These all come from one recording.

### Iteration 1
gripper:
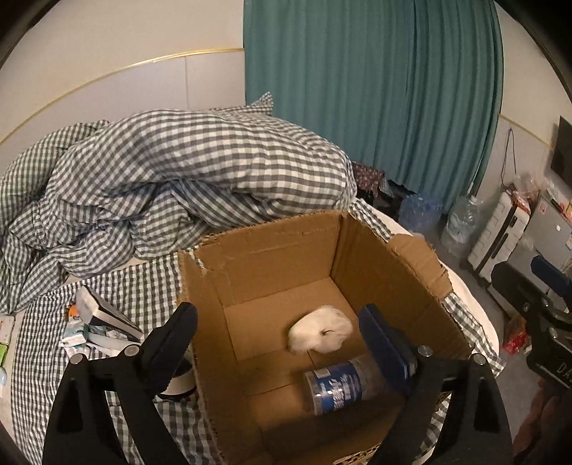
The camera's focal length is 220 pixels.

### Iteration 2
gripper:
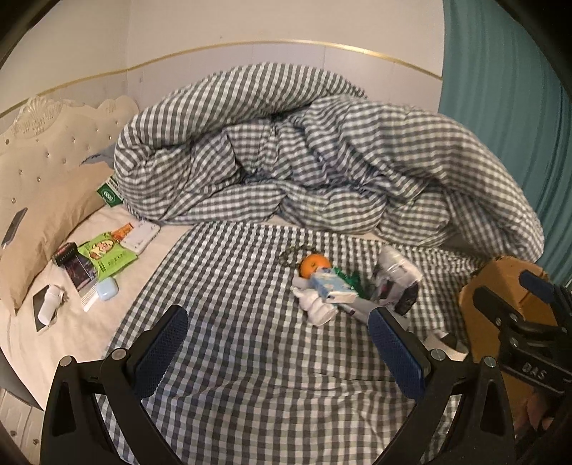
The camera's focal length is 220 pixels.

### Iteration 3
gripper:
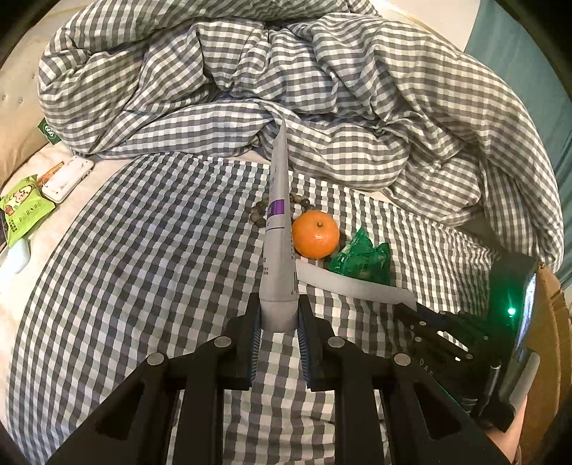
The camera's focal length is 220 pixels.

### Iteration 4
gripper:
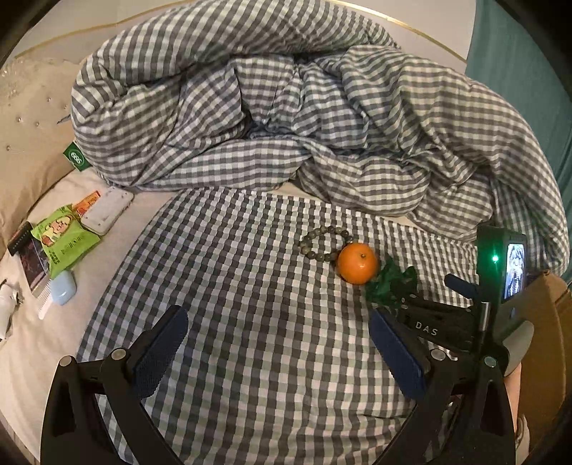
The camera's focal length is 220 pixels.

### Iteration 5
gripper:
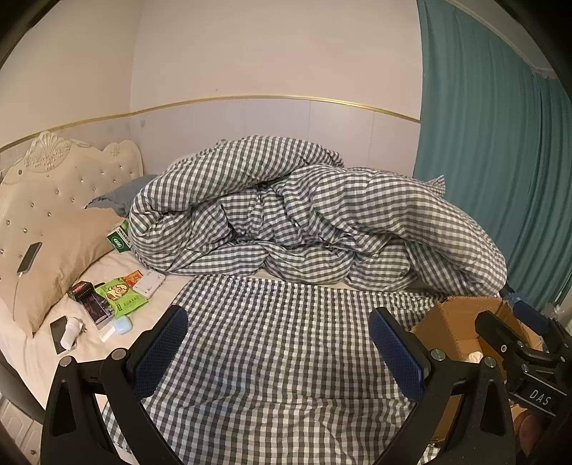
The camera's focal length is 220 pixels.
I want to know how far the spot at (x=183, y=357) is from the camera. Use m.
0.390 metres
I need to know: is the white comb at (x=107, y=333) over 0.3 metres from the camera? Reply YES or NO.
YES
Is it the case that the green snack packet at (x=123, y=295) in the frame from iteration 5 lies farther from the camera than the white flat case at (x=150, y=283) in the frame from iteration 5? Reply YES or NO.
NO
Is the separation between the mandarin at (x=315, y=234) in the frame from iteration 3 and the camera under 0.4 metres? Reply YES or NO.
YES
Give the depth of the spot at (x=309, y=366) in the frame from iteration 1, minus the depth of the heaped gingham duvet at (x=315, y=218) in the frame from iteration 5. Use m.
-0.252 metres
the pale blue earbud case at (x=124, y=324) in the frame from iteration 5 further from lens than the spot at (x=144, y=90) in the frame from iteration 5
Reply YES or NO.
NO
